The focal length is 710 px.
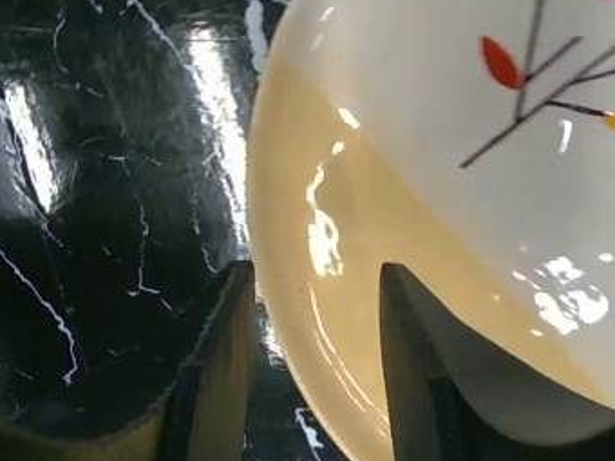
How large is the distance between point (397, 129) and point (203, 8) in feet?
0.186

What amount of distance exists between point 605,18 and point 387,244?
7.1cm

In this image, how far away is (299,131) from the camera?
168 millimetres

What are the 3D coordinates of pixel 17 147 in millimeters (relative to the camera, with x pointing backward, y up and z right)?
(-198, 23, -81)

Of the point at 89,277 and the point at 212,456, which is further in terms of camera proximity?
the point at 89,277

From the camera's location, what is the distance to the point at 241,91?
0.178 m

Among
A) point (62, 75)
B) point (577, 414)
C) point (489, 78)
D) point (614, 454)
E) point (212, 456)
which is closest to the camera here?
point (614, 454)

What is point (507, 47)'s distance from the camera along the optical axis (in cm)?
15.2

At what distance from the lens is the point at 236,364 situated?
0.114 m

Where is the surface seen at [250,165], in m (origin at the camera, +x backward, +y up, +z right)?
(-0.174, 0.016, -0.014)

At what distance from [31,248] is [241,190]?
6.9cm

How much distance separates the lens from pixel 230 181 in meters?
0.188

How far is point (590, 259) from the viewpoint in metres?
0.165

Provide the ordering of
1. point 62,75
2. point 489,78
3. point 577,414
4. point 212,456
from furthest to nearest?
point 62,75 > point 489,78 > point 212,456 > point 577,414

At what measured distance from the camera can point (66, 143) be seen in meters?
0.195

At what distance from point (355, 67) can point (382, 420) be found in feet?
0.311

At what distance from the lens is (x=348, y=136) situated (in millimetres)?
167

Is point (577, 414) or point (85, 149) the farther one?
point (85, 149)

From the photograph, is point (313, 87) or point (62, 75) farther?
point (62, 75)

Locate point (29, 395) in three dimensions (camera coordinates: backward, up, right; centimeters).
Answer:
(-23.0, -5.2, -8.8)

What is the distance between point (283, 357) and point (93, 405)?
130 mm

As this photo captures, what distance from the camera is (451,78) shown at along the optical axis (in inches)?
6.18
